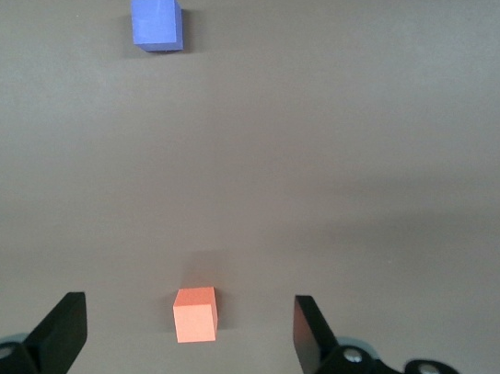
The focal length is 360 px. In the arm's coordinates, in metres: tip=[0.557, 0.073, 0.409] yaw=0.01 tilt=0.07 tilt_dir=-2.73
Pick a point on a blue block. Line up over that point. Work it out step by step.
Blue block: pixel (156, 15)
Going straight down, the gripper lands at: (224, 172)
Error right in the image ~ -0.089 m
Error up in the image ~ 0.224 m
Image right, in the arm's axes = (cos(yaw), sin(yaw)) = (cos(0.01), sin(0.01)) = (1.000, 0.010)
Image up, in the arm's axes = (-sin(yaw), cos(yaw)) = (-0.010, 1.000)
Move = error right * image right + error up * image up = -0.089 * (1.000, 0.010) + 0.224 * (-0.010, 1.000) = (-0.091, 0.223) m
Target = tip + move = (0.557, 0.073) + (-0.091, 0.223) = (0.466, 0.296) m
Length of the move = sqrt((-0.091)**2 + 0.223**2) = 0.241 m
Lined up to begin with (within 0.02 m)? 0.241 >= 0.02, so no
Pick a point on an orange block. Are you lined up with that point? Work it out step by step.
Orange block: pixel (194, 304)
Going straight down, the gripper lands at: (224, 172)
Error right in the image ~ -0.046 m
Error up in the image ~ -0.203 m
Image right, in the arm's axes = (cos(yaw), sin(yaw)) = (cos(0.01), sin(0.01)) = (1.000, 0.010)
Image up, in the arm's axes = (-sin(yaw), cos(yaw)) = (-0.010, 1.000)
Move = error right * image right + error up * image up = -0.046 * (1.000, 0.010) + (-0.203) * (-0.010, 1.000) = (-0.044, -0.203) m
Target = tip + move = (0.557, 0.073) + (-0.044, -0.203) = (0.513, -0.130) m
Length of the move = sqrt((-0.044)**2 + (-0.203)**2) = 0.208 m
Lined up (within 0.02 m)? 0.208 >= 0.02, so no
